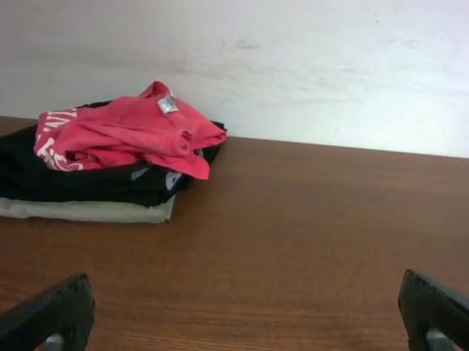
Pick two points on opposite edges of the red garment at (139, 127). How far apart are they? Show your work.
Physical size ~ 27.1 cm
Edges: (39, 121), (225, 133)
Size in the image = sqrt((225 - 39)**2 + (133 - 121)**2) = 186 px
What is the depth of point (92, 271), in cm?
31.6
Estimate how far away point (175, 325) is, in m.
0.273
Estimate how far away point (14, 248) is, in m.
0.336
